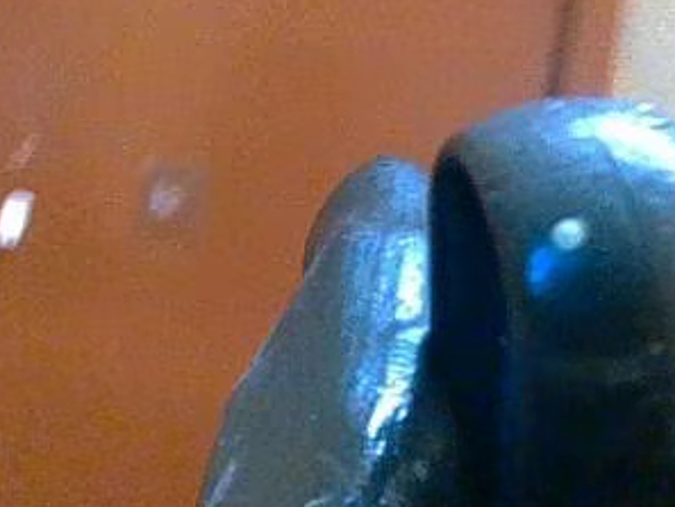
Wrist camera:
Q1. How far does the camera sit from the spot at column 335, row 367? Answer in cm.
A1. 6.1 centimeters

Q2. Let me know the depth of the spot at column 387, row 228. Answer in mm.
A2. 72 millimeters

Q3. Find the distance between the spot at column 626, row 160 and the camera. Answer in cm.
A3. 5.7 centimeters

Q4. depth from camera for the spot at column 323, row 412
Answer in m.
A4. 0.059 meters

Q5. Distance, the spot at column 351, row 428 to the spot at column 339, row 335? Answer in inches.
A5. 0.3 inches

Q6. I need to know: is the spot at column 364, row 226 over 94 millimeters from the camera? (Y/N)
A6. N

